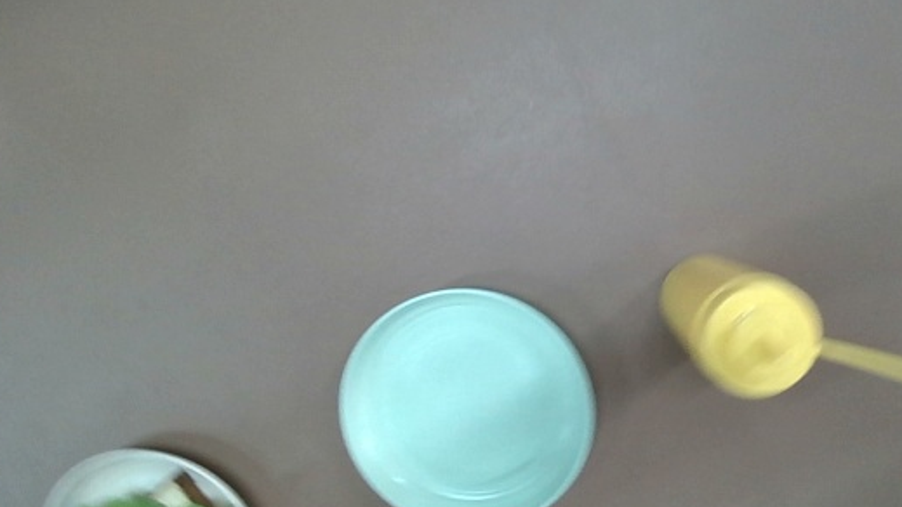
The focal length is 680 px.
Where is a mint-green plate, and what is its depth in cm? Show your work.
Position in the image: (466, 393)
Endpoints: (378, 320), (557, 499)
Apparent span = sqrt((557 - 378)^2 + (499 - 320)^2) = 253 px
Real span ≈ 20.1 cm
Depth = focal length * real span / apparent span = 680 * 20.1 / 253 = 54.0 cm
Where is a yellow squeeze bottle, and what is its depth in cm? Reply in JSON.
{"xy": [748, 325], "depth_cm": 35.2}
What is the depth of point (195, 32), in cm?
51.4
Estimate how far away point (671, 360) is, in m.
0.534
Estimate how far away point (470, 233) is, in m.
0.527
